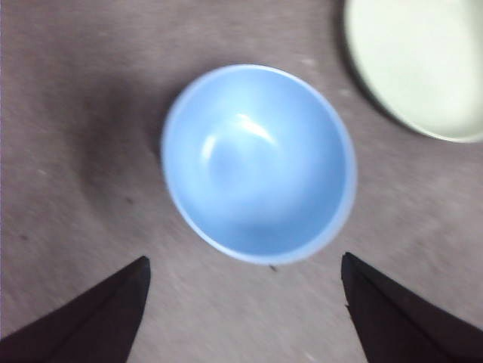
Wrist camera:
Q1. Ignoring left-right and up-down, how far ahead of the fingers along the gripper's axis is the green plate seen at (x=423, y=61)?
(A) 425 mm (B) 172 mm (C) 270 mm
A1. C

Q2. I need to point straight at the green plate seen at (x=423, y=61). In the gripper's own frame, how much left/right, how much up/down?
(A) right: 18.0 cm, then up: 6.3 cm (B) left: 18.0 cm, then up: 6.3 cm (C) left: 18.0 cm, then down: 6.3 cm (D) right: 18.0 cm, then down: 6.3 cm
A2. A

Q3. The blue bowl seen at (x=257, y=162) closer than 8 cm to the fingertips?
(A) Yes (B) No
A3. B

